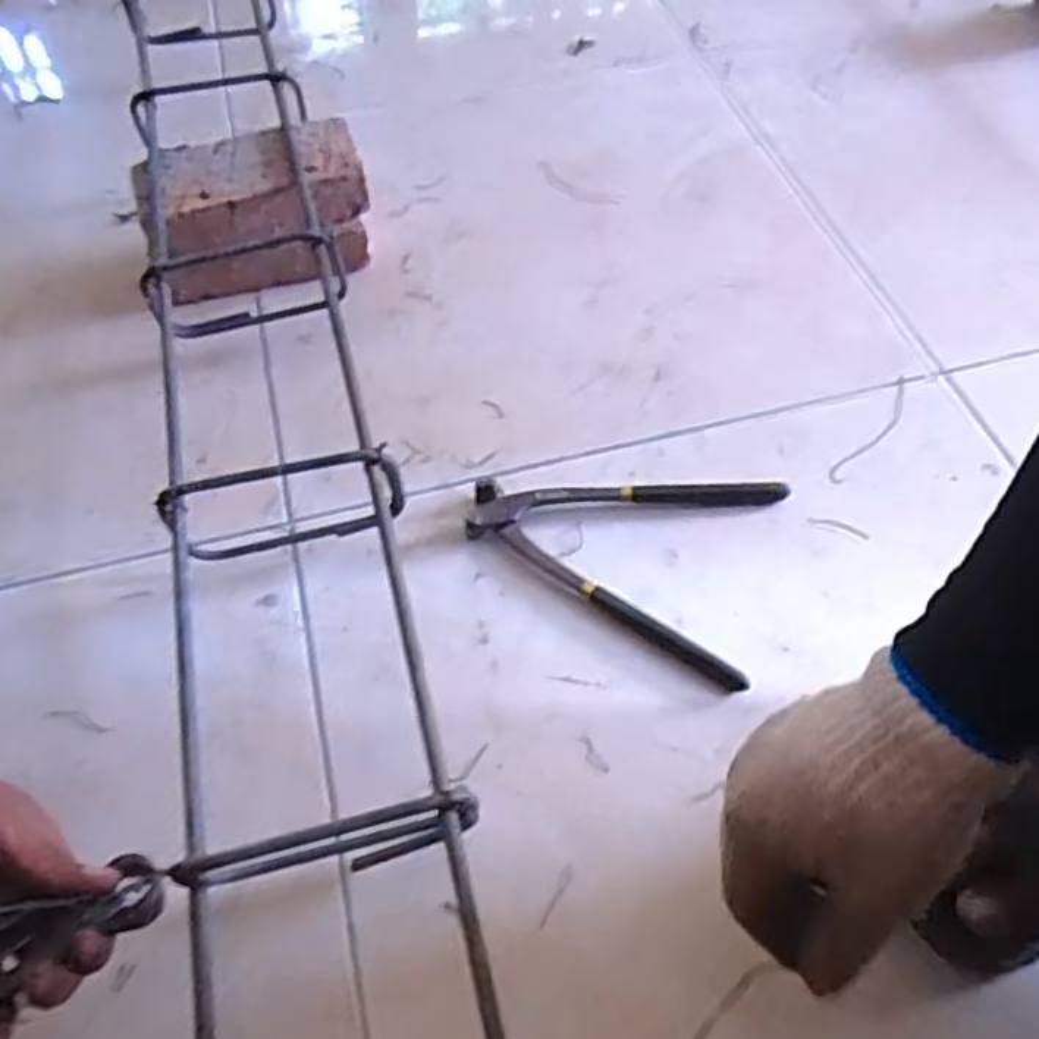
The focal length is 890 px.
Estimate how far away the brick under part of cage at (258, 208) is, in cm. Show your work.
Endpoints: (143, 232), (368, 187)
True size ≈ 18.9 cm
Size in pixels = √((368 − 143)² + (232 − 187)²) = 229 px
Depth = focal length × true size / size in pixels = 890 × 18.9 / 229 = 73.5 cm
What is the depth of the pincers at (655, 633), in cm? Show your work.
Endpoints: (474, 490), (790, 490)
True size ≈ 20.9 cm
Size in pixels = 790 − 474 = 316 px
Depth = focal length × true size / size in pixels = 890 × 20.9 / 316 = 58.9 cm
